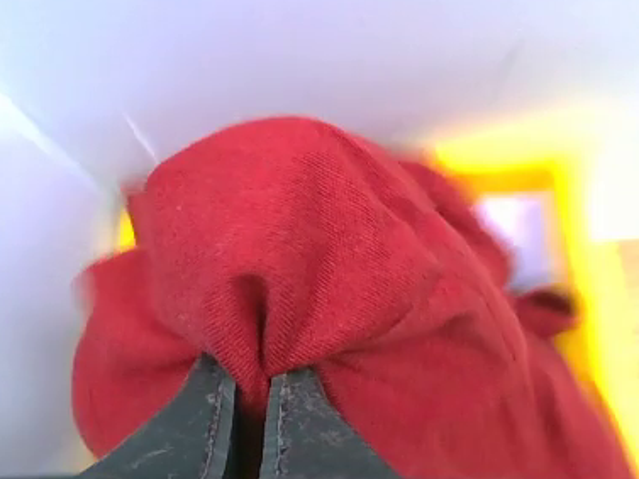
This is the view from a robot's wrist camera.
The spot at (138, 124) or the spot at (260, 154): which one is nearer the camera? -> the spot at (260, 154)
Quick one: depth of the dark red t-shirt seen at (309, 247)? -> 0.126 m
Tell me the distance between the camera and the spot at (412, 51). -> 0.279 m
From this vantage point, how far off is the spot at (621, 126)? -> 0.332 m
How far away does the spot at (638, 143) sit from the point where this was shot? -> 0.345 m
